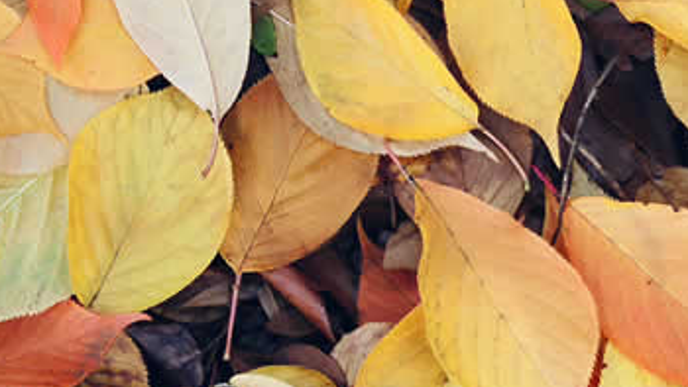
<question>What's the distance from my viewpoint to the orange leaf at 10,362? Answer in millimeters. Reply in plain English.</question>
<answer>The orange leaf at 10,362 appears at a camera distance of 370 mm.</answer>
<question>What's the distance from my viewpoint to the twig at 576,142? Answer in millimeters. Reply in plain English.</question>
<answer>The twig at 576,142 appears at a camera distance of 391 mm.</answer>
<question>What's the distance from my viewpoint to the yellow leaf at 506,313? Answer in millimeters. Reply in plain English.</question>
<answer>The yellow leaf at 506,313 appears at a camera distance of 350 mm.</answer>
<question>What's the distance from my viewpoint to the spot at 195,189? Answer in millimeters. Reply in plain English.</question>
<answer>The spot at 195,189 appears at a camera distance of 358 mm.</answer>
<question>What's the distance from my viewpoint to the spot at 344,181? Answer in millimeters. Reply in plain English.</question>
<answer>The spot at 344,181 appears at a camera distance of 377 mm.</answer>
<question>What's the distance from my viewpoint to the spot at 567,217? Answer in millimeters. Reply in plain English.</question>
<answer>The spot at 567,217 appears at a camera distance of 374 mm.</answer>
